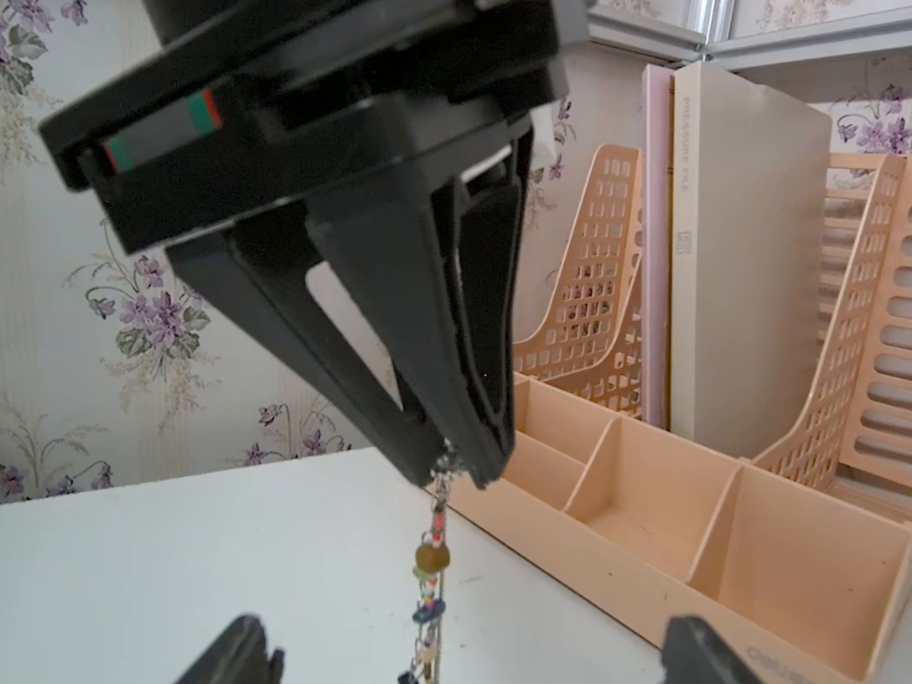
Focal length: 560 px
The distance from the fingertips to the peach file organizer at (785, 545) is 295 millimeters.
